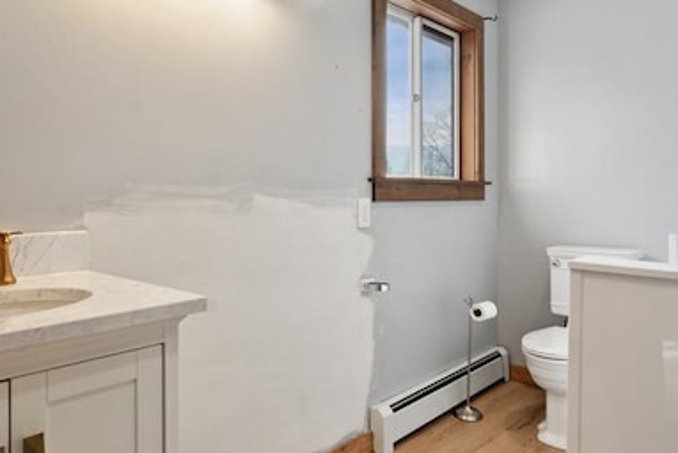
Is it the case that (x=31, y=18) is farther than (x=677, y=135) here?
No

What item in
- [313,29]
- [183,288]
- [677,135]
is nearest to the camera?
[183,288]

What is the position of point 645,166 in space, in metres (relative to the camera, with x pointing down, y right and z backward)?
(-0.32, 1.58, -2.69)

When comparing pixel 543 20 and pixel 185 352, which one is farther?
pixel 543 20

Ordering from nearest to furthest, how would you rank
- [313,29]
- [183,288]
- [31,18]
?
1. [31,18]
2. [183,288]
3. [313,29]

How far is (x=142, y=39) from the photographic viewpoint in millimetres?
1427

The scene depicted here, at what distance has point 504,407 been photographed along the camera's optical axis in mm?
2771

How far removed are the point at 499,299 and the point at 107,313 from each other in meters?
2.70

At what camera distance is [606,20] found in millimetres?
2767

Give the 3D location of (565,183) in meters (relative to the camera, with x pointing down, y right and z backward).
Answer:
(-0.25, 1.28, -2.96)

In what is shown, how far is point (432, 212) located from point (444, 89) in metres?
0.79

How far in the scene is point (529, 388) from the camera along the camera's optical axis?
3.03 meters

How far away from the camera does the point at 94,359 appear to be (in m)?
0.93

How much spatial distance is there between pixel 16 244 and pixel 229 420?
89 cm

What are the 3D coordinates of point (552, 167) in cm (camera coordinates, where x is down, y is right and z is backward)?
(-35, 123, -300)

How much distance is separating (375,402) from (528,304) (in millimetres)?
1267

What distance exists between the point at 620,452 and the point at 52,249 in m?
1.49

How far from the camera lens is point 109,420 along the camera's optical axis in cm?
96

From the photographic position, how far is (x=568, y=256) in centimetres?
278

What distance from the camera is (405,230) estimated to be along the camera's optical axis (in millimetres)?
2454

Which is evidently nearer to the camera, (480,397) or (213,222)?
(213,222)

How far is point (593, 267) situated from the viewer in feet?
4.37

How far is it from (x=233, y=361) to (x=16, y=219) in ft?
2.65
